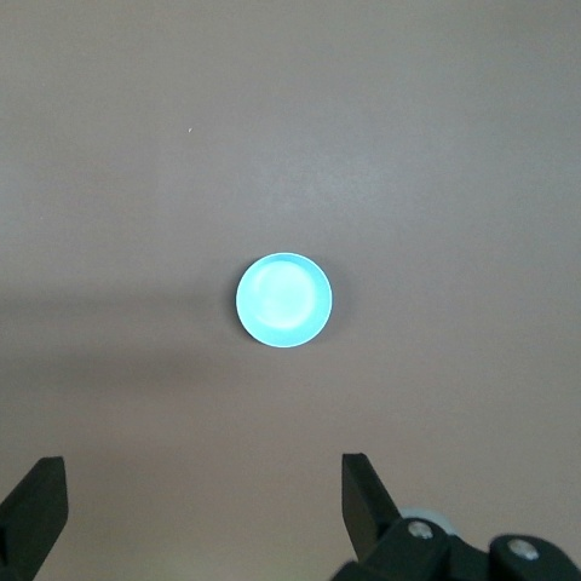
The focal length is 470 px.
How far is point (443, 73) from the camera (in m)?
0.59
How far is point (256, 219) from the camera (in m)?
0.62
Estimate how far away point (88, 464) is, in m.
0.67
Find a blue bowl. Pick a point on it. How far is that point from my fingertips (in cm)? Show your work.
Where the fingertips would meet: at (204, 463), depth ≈ 16.4 cm
Blue bowl: at (285, 291), depth ≈ 62.2 cm
Forward = object depth − fingertip depth = 62.2 − 16.4 = 45.8 cm
Right of the fingertips ≈ 7.6 cm
Down from the fingertips ≈ -6.1 cm
Distance = √(forward² + right² + down²) = √(45.8² + 7.6² + (-6.1)²) = 46.8 cm
